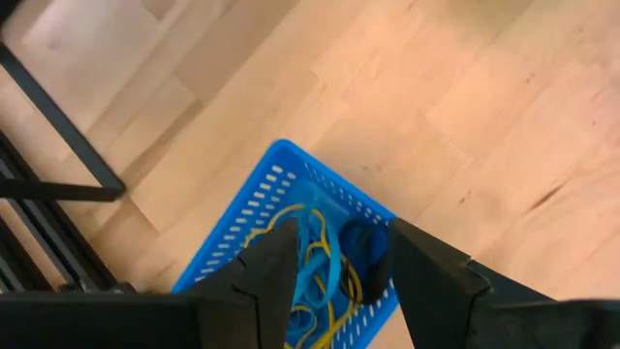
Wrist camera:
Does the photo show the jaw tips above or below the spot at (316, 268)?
The jaw tips appear above the spot at (316, 268) in the photo.
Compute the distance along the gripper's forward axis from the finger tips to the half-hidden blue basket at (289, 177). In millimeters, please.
About 120 millimeters along the axis.
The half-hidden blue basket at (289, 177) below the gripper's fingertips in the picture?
No.
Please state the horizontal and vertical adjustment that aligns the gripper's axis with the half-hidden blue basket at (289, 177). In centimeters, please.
Move 2.8 centimeters left and 2.4 centimeters down.
